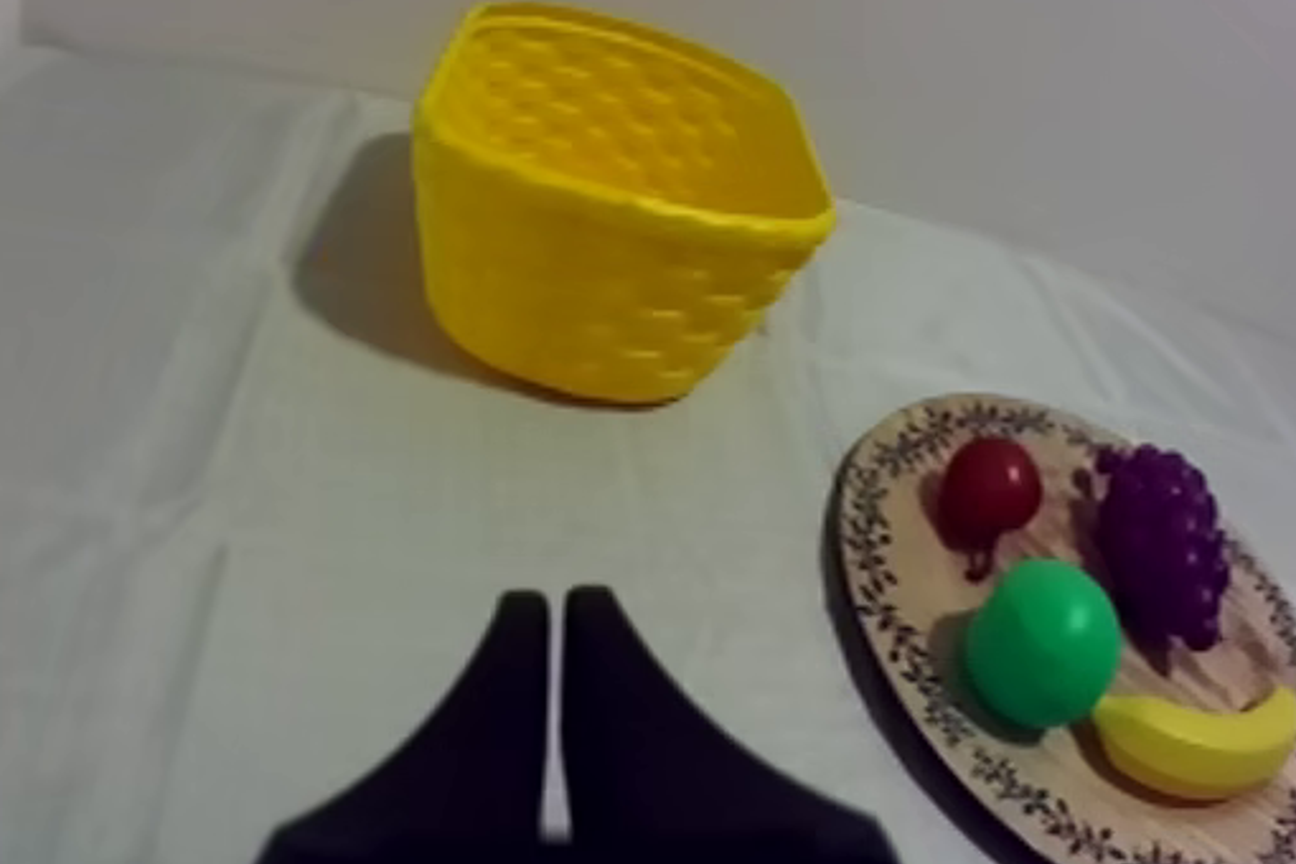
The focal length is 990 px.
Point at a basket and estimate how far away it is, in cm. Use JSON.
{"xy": [613, 196], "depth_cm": 37.0}
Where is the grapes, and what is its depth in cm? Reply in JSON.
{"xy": [1162, 540], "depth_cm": 40.7}
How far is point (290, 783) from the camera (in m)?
0.28
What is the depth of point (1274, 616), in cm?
43.8
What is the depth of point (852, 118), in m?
0.67
